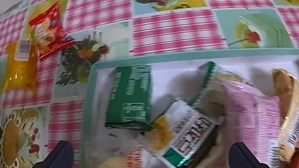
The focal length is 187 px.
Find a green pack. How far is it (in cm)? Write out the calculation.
Pixel: (129, 100)
Edge pixels: (108, 98), (151, 98)
Size in pixels = 151 - 108 = 43 px
True size: about 4.4 cm
Distance from the camera = focal length * true size / size in pixels = 187 * 4.4 / 43 = 19.1 cm
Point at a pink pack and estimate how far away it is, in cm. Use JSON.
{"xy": [258, 113], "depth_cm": 12.4}
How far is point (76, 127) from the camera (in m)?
0.220
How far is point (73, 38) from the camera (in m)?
0.282
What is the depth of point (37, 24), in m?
0.242
